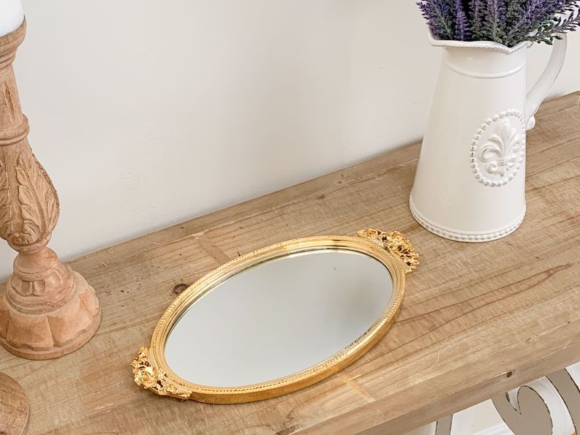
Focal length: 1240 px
<question>Need depth of the white ceramic pitcher from the camera. Measure in mm.</question>
<answer>1114</answer>
<question>what depth is the turned wooden candlestick located at x=26, y=218 at
Measure in mm.</question>
<answer>1023</answer>
<question>Camera-to-pixel x=38, y=198 range (mm)?</question>
<answer>1021</answer>
<question>Estimate the distance between the camera and pixel x=227, y=382. Measure in mm.</question>
<answer>1080</answer>
<question>Camera distance of pixel x=567, y=298 (mm)?</question>
<answer>1109</answer>
<question>If I'm looking through this camera, how far away is pixel x=326, y=273 (mm)?</question>
<answer>1165</answer>
<question>How far is the white ceramic pitcher located at x=480, y=141 from the turned wooden candlestick located at x=26, y=218 (mm)?</question>
<answer>411</answer>
